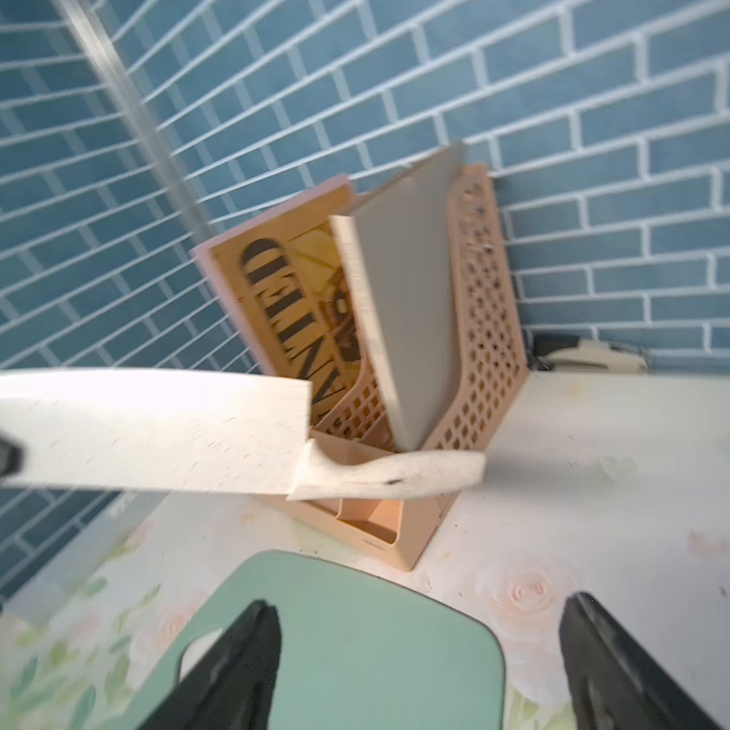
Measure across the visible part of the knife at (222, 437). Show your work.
Physical span: about 7.0 cm
Edges: (220, 492), (226, 373)
Span in pixels = sqrt((226 - 220)^2 + (492 - 373)^2) = 119 px
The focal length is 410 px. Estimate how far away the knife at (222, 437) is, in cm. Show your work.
Depth = focal length * physical span / span in pixels = 410 * 7.0 / 119 = 24.1 cm
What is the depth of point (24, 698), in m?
0.441
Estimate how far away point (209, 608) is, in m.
0.452
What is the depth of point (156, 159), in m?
0.724
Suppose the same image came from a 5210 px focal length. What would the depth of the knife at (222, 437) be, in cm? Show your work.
Depth = focal length * physical span / span in pixels = 5210 * 7.0 / 119 = 306.5 cm
